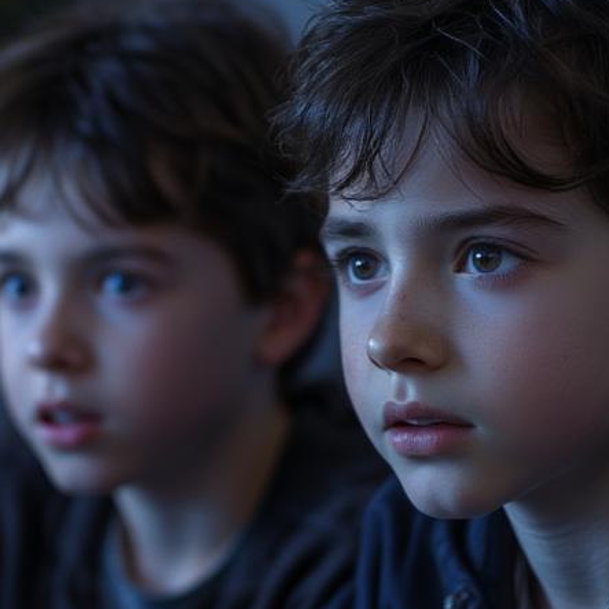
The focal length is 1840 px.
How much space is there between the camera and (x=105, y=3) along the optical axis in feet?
4.79

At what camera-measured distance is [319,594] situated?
1174mm

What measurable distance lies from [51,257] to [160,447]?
0.15 m

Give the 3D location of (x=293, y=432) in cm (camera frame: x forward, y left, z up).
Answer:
(135, 1, -9)

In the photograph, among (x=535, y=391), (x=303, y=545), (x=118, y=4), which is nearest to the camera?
(x=535, y=391)

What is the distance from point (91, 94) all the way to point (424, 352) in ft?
1.71

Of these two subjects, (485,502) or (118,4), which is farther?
(118,4)

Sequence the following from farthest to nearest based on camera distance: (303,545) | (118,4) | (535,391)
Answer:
(118,4) → (303,545) → (535,391)

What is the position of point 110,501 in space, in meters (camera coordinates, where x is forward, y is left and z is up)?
(1.39, 0.15, -0.15)

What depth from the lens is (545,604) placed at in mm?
977

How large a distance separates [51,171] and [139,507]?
0.83ft

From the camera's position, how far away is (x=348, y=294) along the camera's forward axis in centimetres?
91

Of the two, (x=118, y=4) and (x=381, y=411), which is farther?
(x=118, y=4)

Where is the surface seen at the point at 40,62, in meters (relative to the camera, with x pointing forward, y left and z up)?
(1.32, 0.19, 0.17)

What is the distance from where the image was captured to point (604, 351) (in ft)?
2.82

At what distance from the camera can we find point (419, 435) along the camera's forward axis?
85cm

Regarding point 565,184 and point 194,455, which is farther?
point 194,455

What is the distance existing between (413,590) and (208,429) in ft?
0.98

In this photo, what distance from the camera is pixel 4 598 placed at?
134cm

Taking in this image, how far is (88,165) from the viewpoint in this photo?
4.06 ft

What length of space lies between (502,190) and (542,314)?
0.06 m

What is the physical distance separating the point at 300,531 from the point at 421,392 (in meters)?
0.41

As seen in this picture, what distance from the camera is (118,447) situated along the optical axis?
1223 millimetres
